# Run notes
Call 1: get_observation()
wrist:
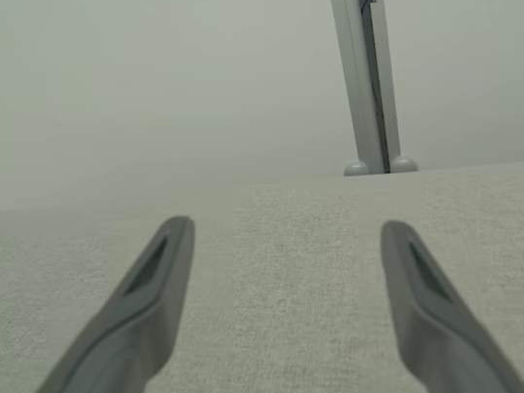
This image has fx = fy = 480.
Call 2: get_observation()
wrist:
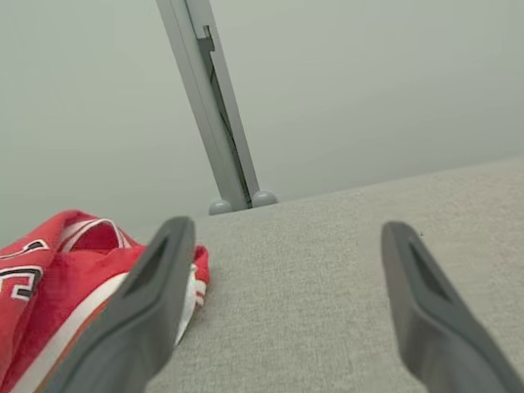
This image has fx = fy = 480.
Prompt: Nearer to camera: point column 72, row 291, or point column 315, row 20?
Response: It looks like point column 72, row 291 is nearer.

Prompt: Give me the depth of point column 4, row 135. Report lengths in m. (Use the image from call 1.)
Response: Depth: 0.902 meters.

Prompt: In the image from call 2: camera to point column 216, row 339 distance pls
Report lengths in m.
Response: 0.279 meters, roughly.

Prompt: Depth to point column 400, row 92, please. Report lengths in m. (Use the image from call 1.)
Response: It's roughly 0.652 meters from the lens.

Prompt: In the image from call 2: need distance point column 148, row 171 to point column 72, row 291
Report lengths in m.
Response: About 0.483 meters.

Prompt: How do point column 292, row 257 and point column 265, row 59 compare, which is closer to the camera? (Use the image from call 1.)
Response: Closer: point column 292, row 257

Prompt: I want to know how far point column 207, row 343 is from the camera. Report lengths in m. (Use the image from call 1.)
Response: Depth: 0.268 meters.

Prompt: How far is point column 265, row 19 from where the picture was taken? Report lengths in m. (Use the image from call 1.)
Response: Close to 0.656 meters.

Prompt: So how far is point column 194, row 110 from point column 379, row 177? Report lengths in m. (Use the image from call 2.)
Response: About 0.291 meters apart.

